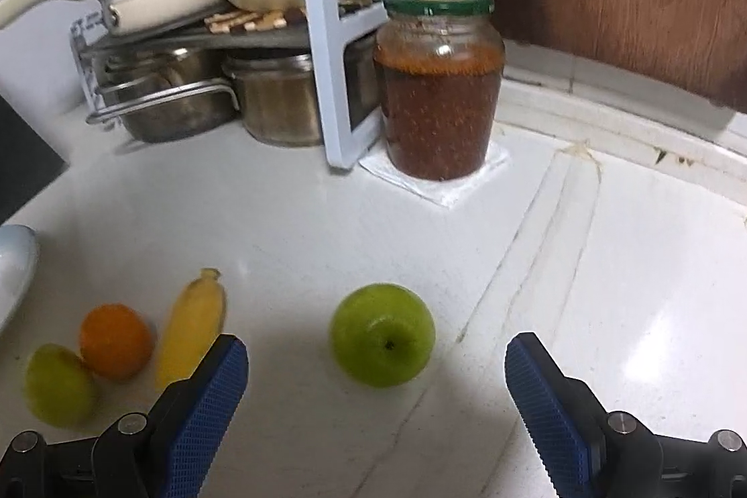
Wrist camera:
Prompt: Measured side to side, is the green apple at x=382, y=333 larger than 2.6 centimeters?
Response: Yes

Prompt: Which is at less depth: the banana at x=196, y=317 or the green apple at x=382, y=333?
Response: Of the banana at x=196, y=317 and the green apple at x=382, y=333, the camera is closer to the green apple.

